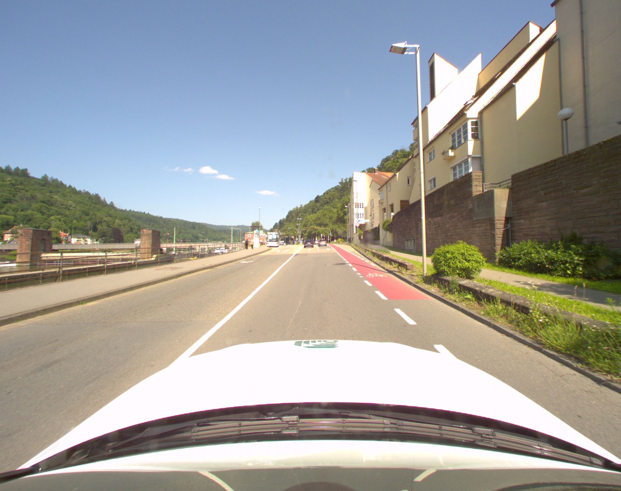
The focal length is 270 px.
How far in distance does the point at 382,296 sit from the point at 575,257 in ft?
17.5

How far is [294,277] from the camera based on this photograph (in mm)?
10886

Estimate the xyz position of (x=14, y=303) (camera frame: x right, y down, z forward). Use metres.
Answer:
(-7.04, 1.35, 6.53)

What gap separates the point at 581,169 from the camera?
328 inches

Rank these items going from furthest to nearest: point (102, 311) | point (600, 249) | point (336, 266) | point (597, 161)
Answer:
point (336, 266), point (597, 161), point (600, 249), point (102, 311)

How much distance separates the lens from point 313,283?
9.36 m

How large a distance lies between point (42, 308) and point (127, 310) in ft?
6.20

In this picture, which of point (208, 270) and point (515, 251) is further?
point (208, 270)

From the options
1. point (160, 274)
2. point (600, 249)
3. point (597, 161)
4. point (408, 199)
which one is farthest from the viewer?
point (408, 199)

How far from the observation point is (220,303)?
22.5 ft

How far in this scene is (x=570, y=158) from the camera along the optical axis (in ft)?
28.4

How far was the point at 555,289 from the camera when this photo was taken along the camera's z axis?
237 inches

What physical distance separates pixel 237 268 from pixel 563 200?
565 inches

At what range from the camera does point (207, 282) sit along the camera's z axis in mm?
10432

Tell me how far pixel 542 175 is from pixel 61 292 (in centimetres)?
1616

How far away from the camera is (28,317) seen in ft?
19.3

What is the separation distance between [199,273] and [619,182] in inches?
608

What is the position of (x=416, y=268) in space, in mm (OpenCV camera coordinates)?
(4285, 914, 10914)

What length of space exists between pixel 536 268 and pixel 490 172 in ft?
40.5

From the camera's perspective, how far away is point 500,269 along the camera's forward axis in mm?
9380

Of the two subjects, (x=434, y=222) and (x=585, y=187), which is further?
(x=434, y=222)

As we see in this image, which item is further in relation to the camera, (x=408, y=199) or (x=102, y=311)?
(x=408, y=199)

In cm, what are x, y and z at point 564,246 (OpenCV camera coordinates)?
(799, 2, 845)
